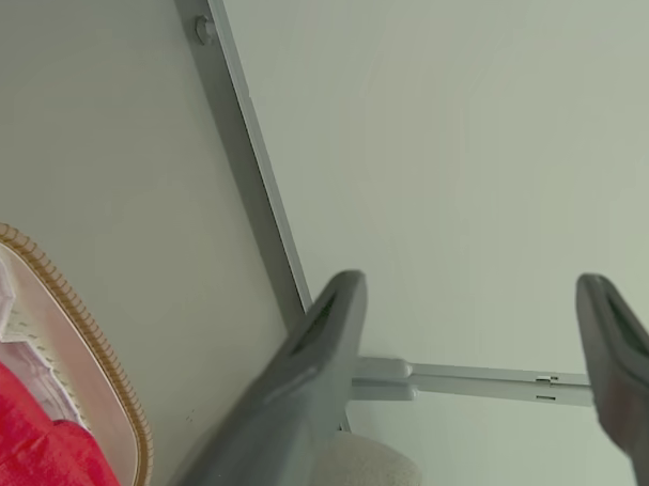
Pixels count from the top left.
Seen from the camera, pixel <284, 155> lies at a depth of 76.9 cm.
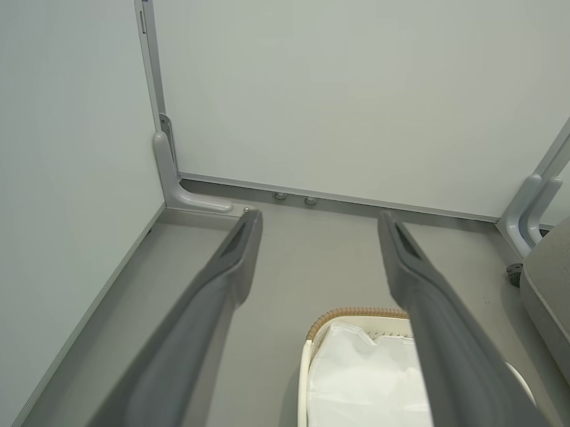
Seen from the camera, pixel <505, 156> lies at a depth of 67.0 cm.
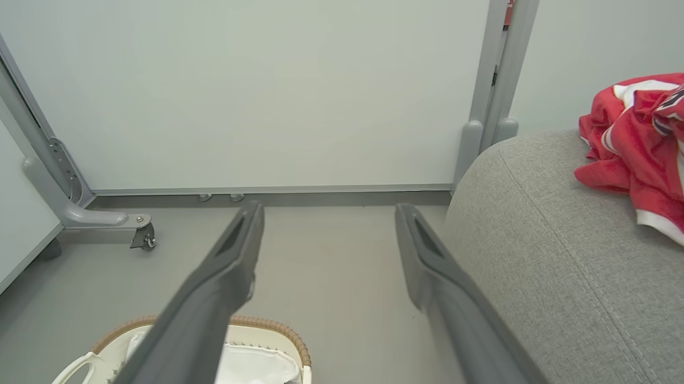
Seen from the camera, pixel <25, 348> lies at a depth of 55.7 cm.
